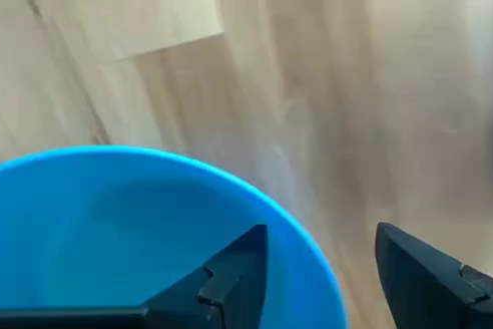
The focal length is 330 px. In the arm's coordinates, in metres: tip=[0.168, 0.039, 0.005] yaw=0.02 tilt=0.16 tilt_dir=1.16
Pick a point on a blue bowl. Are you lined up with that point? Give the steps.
Blue bowl: at (98, 220)
Spot straight below the gripper: (317, 217)
Error right in the picture ~ -0.082 m
Error up in the picture ~ 0.003 m
Picture right, in the arm's axes = (cos(yaw), sin(yaw)) = (cos(0.02), sin(0.02)) = (1.000, 0.020)
Picture up, in the arm's axes = (-sin(yaw), cos(yaw)) = (-0.020, 1.000)
Move = error right * picture right + error up * picture up = -0.082 * (1.000, 0.020) + 0.003 * (-0.020, 1.000) = (-0.082, 0.001) m
Target = tip + move = (0.168, 0.039) + (-0.082, 0.001) = (0.086, 0.040) m
Length of the move = sqrt((-0.082)**2 + 0.001**2) = 0.082 m
Lined up (within 0.02 m)? 0.082 >= 0.02, so no
